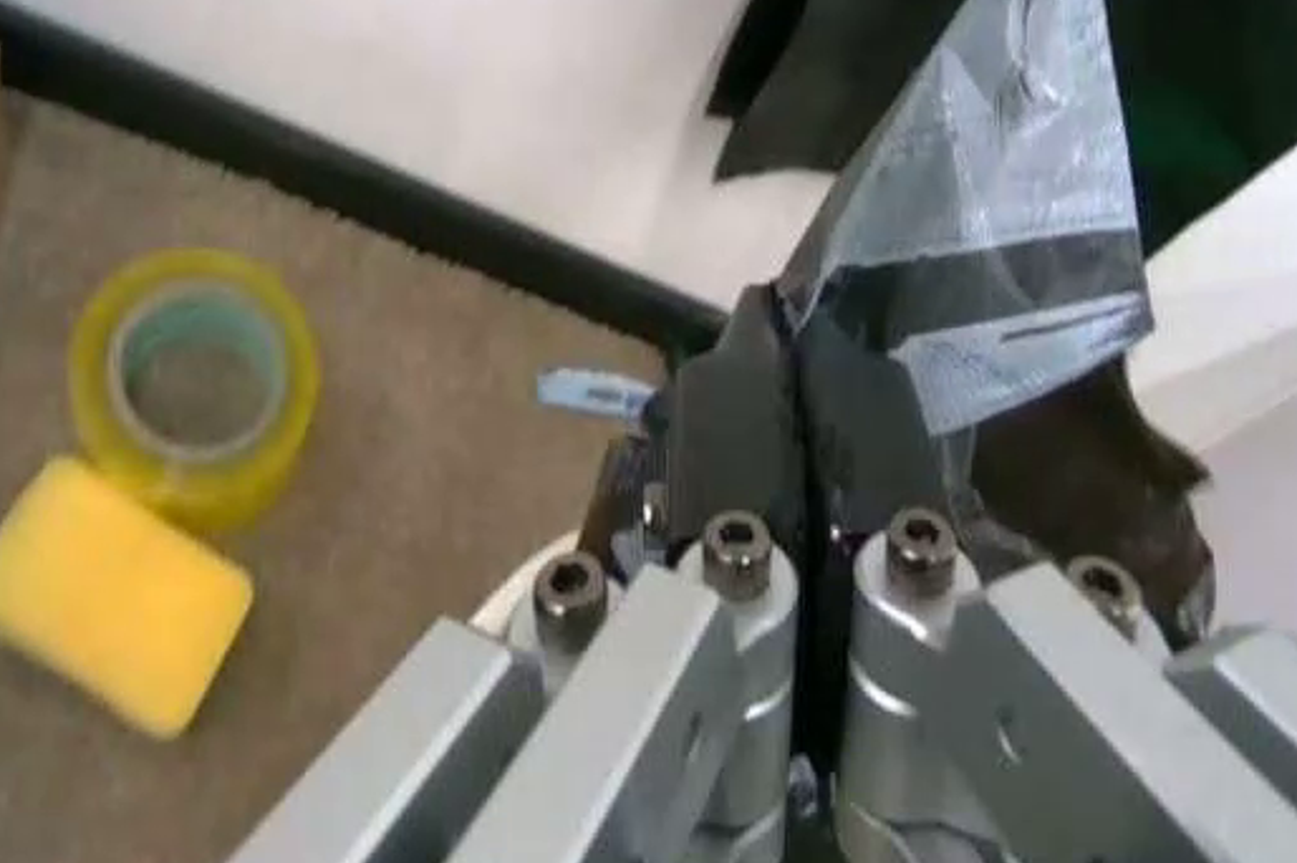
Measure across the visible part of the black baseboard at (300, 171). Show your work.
Real span ≈ 4.0 cm
Opposite edges: (292, 192), (315, 137)
Apparent span = √((315 − 292)² + (192 − 137)²) = 60 px
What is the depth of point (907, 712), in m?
0.088
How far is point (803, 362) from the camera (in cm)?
12.2
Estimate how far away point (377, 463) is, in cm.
53.6
